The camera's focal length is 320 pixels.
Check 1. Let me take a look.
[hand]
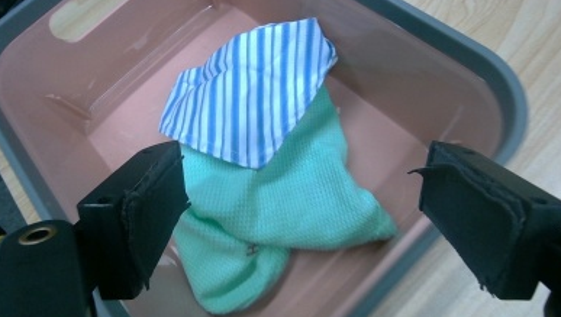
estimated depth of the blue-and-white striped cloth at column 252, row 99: 19.4 centimeters
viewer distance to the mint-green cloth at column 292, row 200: 18.1 centimeters
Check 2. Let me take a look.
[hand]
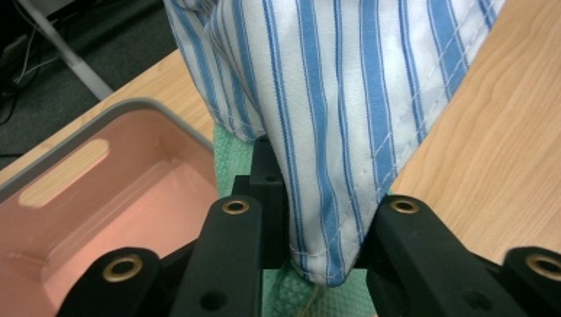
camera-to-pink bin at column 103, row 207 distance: 32.3 centimeters
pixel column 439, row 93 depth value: 7.3 centimeters
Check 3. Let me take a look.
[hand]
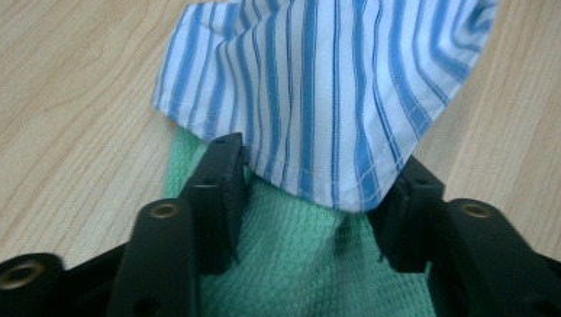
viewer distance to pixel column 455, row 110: 14.5 centimeters
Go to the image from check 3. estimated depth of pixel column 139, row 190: 13.0 centimeters
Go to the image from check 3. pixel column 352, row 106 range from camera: 9.1 centimeters
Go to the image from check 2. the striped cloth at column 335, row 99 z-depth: 7.6 centimeters
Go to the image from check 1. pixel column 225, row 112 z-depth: 19.3 centimeters
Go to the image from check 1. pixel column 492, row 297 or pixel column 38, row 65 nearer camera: pixel column 492, row 297
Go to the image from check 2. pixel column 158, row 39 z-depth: 149.7 centimeters
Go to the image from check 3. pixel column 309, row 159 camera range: 9.1 centimeters
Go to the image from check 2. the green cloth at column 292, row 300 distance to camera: 8.9 centimeters
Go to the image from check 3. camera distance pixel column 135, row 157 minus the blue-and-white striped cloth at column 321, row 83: 4.4 centimeters
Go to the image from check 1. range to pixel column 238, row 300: 18.2 centimeters
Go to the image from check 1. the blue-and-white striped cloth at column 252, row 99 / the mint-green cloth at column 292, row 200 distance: 6.6 centimeters
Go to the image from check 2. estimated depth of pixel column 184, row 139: 29.8 centimeters
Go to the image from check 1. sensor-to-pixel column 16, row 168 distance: 16.2 centimeters
